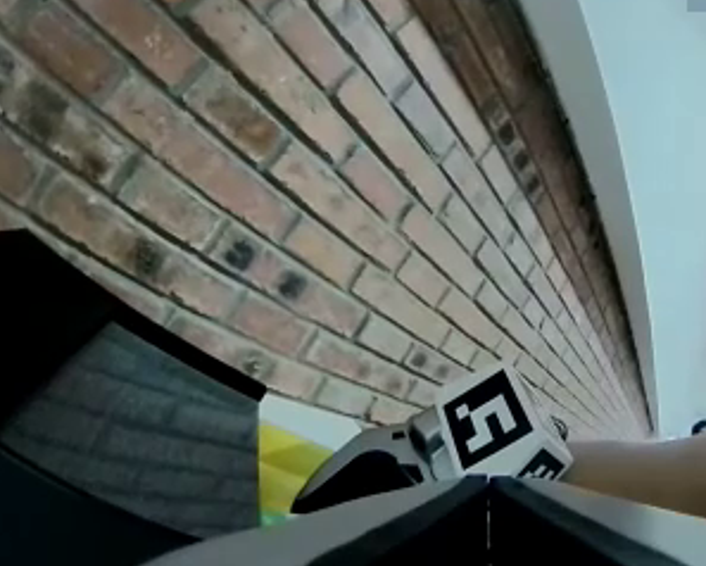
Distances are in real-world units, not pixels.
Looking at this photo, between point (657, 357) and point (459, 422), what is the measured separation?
68.81 inches

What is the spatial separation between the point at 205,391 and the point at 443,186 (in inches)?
16.93

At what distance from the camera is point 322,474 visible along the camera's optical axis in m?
0.272

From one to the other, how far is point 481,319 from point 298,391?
0.388m

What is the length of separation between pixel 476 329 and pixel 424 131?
1.347ft

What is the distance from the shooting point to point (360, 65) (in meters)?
0.425

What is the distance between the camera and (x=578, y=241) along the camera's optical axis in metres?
0.788

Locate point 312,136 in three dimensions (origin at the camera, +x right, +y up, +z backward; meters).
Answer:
(-0.054, 0.174, -0.435)

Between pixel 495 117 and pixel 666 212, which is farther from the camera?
pixel 666 212

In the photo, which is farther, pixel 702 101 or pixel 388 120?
pixel 702 101

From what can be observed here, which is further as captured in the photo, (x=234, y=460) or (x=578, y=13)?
(x=578, y=13)

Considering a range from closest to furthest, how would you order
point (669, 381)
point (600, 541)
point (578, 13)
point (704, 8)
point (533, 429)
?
point (600, 541), point (533, 429), point (578, 13), point (704, 8), point (669, 381)

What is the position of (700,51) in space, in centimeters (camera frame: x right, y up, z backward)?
(80.8, 63.2, -53.4)

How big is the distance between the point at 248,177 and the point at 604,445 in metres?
0.445

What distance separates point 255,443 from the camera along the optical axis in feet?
0.905

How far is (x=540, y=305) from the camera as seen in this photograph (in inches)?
31.63

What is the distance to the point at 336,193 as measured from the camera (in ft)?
1.562

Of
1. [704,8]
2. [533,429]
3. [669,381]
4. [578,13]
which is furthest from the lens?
[669,381]

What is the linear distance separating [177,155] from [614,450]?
19.29 inches

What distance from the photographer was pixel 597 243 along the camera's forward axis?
2.783 feet

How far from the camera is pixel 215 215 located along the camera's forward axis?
42.0cm

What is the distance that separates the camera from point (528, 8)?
1.375 ft

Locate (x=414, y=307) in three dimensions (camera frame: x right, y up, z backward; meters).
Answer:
(0.102, -0.042, -0.605)
